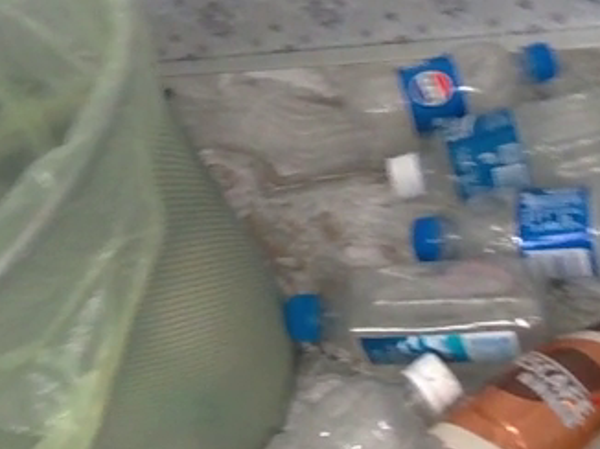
What is the remaining forward travel for the fingers to reach the brown bottle near 564,394?
20.3 cm
Where does the brown bottle near 564,394 sit laterally compared with the fingertips?
right by 15.8 cm
